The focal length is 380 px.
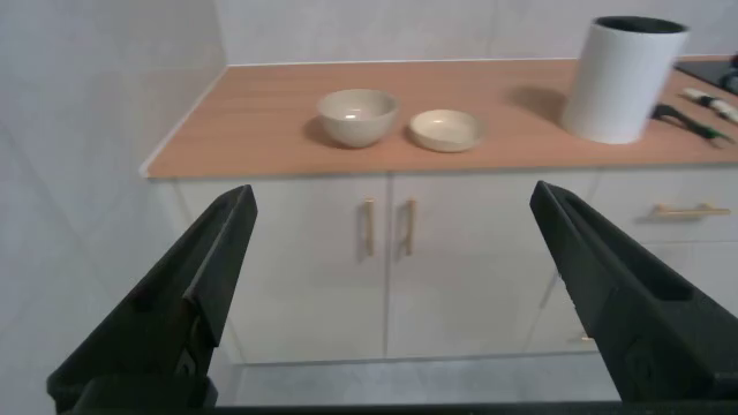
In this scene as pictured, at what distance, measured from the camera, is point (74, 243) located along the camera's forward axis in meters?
0.485

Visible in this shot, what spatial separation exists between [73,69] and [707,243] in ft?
3.952

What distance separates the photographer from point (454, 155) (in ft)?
2.104

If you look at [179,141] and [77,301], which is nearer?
[77,301]

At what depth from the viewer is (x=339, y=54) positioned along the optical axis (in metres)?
1.048

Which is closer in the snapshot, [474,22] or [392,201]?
[392,201]

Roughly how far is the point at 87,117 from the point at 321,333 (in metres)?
0.675

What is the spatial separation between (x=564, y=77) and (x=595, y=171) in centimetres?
40.1

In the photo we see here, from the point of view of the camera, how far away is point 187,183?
641 mm

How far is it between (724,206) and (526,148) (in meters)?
0.462

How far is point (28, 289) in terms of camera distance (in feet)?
1.379

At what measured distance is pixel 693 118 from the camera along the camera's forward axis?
76.7 cm

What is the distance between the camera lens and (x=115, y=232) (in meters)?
0.564

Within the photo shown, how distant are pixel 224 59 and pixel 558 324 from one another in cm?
111.3

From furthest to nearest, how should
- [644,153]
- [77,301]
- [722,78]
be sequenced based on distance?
[722,78], [644,153], [77,301]

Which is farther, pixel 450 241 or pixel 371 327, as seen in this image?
pixel 371 327

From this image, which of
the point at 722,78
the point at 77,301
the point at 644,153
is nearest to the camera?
the point at 77,301

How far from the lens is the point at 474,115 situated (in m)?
0.763

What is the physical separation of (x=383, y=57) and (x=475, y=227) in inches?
23.13

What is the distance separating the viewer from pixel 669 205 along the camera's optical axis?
73.6 cm

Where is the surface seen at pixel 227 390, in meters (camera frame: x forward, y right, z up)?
(0.995, -0.374, -0.476)

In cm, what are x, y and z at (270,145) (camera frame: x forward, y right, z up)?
(65.9, -17.1, 11.6)

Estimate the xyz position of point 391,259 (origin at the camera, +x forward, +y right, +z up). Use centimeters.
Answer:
(79.7, 4.9, -10.2)
